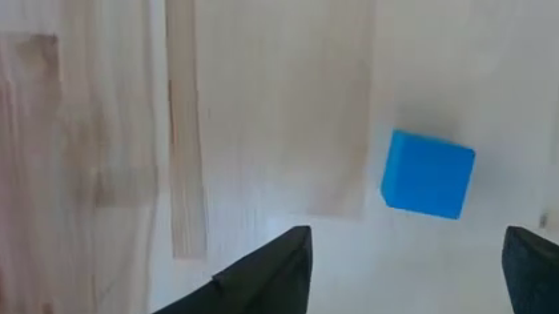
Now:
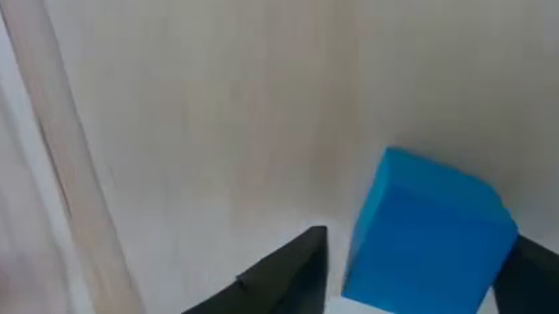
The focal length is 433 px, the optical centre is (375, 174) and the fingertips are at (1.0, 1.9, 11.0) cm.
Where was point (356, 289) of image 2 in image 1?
[386, 197]
